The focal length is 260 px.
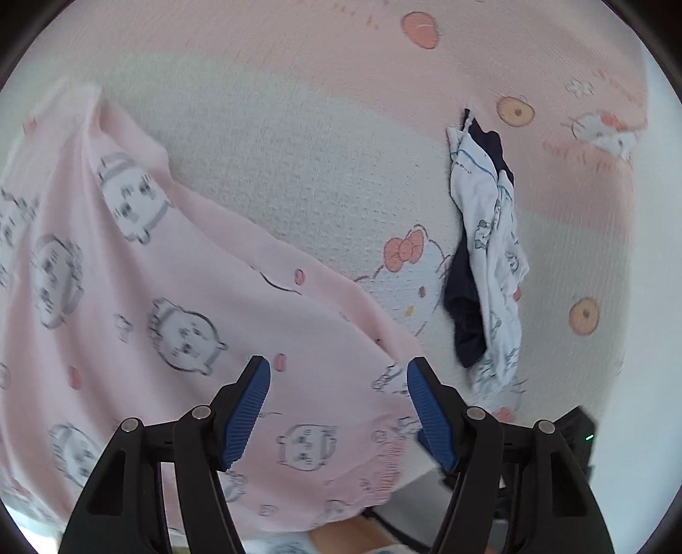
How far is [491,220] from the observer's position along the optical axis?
0.807 ft

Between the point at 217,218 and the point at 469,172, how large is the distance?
0.813 ft

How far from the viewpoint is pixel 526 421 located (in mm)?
329

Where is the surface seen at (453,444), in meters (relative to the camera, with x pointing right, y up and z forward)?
(0.034, -0.047, 0.063)

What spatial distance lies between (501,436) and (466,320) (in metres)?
0.219

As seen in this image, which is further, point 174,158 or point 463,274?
point 463,274

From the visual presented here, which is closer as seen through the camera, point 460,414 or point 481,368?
point 460,414

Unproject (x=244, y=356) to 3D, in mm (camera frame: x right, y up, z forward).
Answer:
(-55, -40, 140)

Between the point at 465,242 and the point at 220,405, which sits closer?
the point at 220,405

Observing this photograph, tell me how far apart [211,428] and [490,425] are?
0.087m

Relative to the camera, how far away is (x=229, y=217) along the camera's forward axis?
0.427ft

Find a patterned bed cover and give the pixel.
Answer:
(277,149)

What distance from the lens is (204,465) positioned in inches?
1.91

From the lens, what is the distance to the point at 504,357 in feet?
0.918

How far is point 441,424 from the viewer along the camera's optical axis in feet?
0.235

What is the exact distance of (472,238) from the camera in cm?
24.7

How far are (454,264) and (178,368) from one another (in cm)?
24.9

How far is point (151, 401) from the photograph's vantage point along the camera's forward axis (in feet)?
0.352
